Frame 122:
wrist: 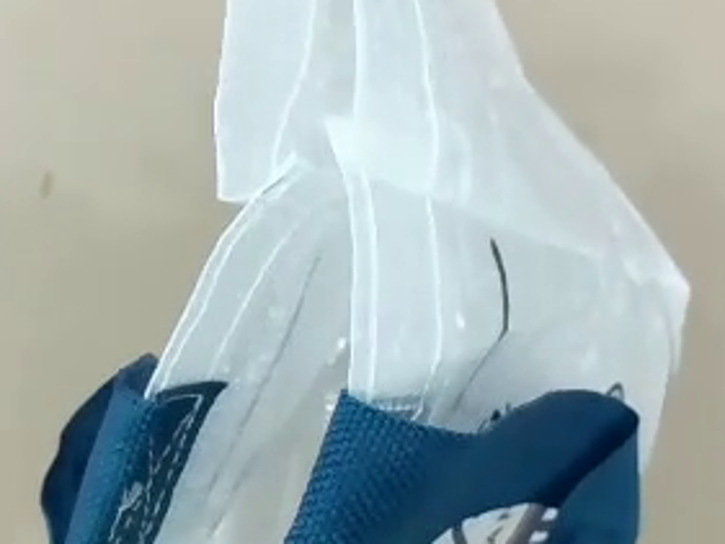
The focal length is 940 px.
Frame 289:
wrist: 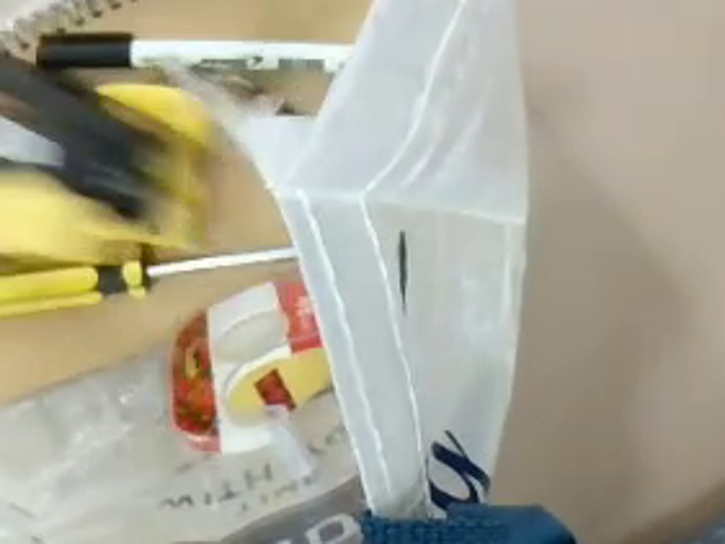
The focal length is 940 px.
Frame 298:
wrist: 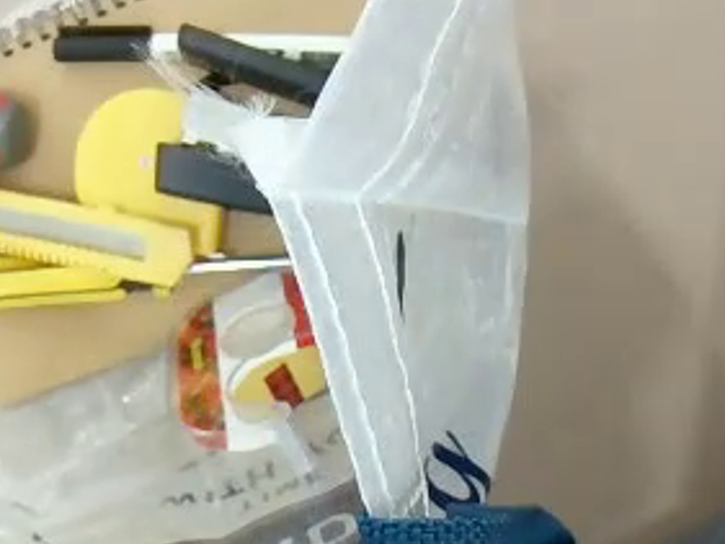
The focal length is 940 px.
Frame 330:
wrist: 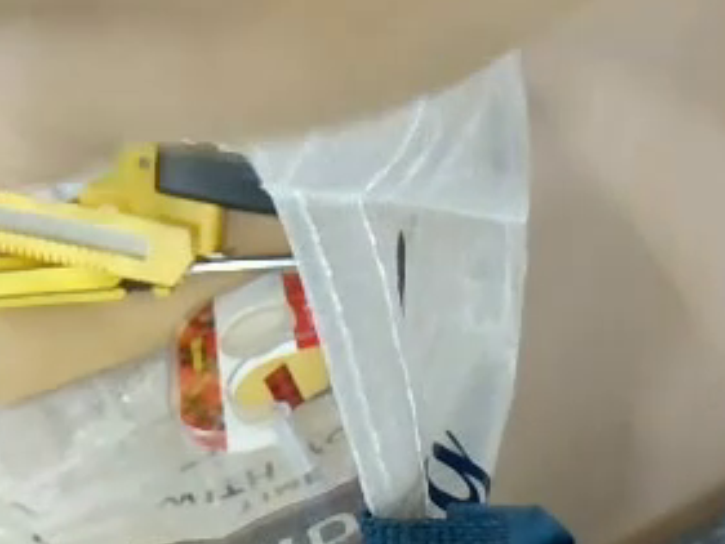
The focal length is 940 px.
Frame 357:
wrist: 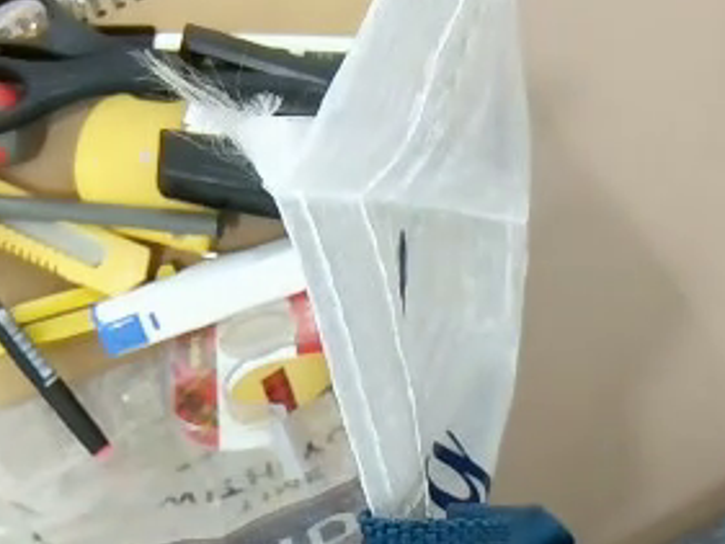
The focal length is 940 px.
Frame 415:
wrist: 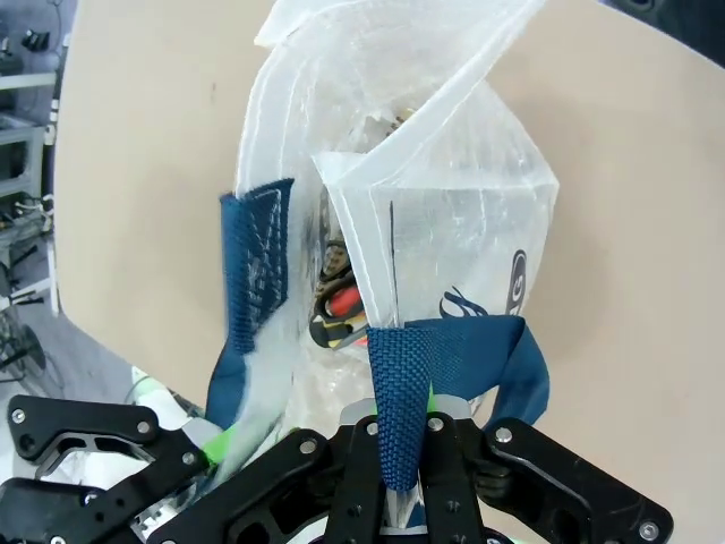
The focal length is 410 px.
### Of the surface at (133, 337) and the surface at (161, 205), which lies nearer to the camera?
surface at (161, 205)

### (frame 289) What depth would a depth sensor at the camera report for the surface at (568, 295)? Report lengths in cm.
36.0

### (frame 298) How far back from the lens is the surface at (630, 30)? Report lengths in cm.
35.8

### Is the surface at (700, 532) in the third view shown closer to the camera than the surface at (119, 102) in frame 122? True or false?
True.

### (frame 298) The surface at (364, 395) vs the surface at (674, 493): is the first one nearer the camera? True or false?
True.

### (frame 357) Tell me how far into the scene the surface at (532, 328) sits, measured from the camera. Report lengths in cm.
36.1

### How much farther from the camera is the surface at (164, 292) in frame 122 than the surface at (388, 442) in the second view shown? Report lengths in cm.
33.5

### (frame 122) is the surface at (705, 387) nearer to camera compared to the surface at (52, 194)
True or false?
True.

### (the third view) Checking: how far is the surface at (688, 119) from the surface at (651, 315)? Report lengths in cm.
7.9

